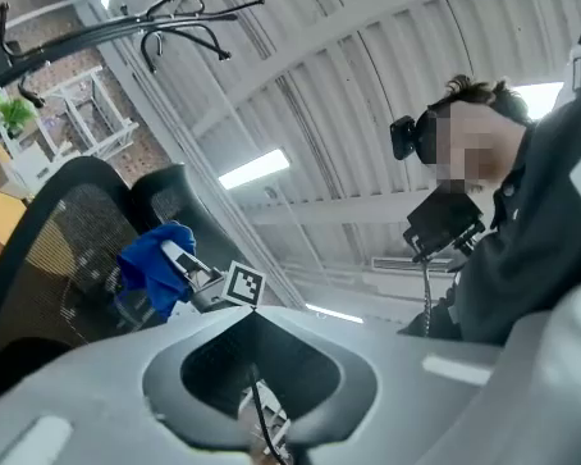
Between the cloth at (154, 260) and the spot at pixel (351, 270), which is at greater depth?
the spot at pixel (351, 270)
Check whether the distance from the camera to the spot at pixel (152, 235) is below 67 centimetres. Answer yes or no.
yes
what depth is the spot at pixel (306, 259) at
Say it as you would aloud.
three hundred fifty centimetres
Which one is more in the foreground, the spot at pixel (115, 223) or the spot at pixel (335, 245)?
the spot at pixel (115, 223)
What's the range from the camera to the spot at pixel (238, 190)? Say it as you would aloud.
three hundred ten centimetres
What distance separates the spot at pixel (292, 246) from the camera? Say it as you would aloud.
three hundred forty-two centimetres
